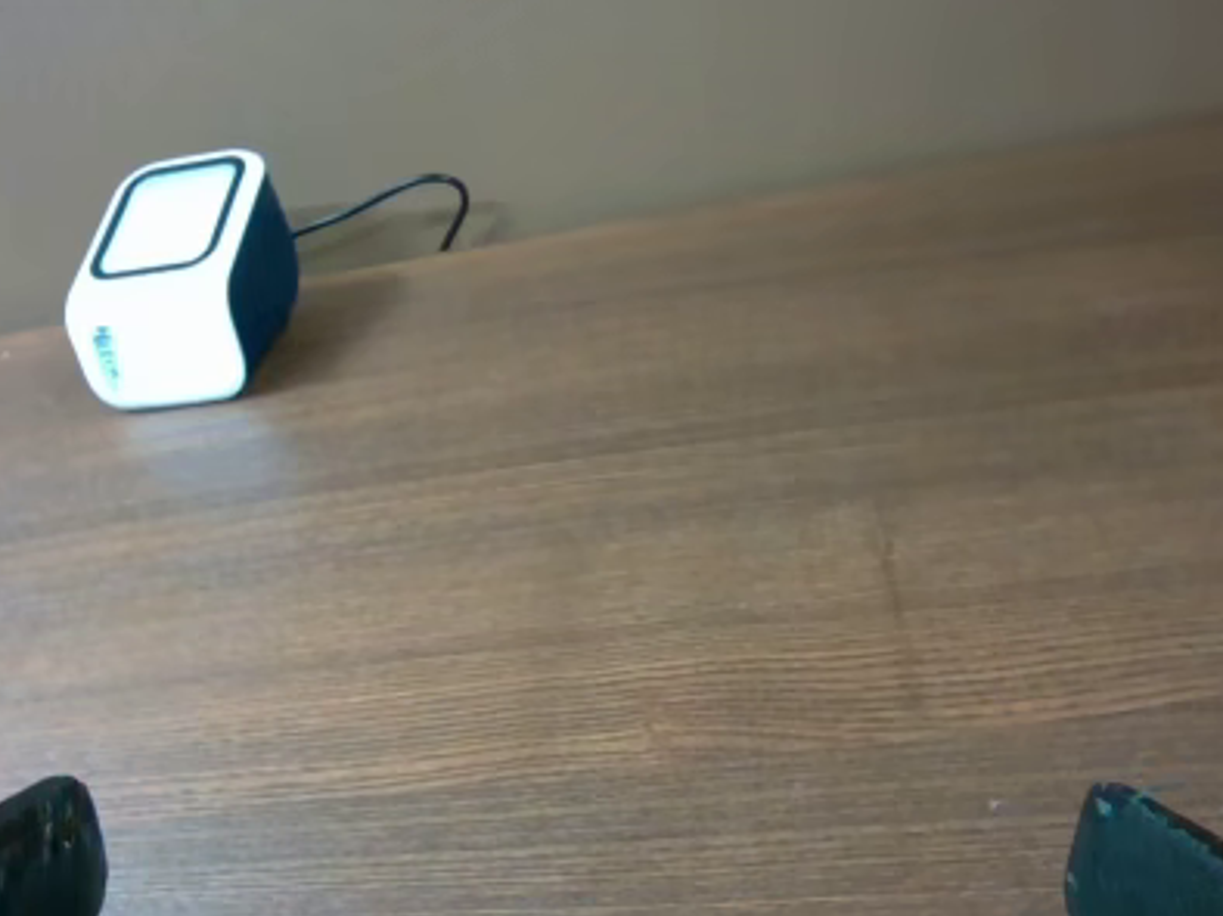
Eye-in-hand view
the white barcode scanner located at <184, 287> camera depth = 47.5 centimetres
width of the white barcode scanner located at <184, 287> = 11.3 centimetres
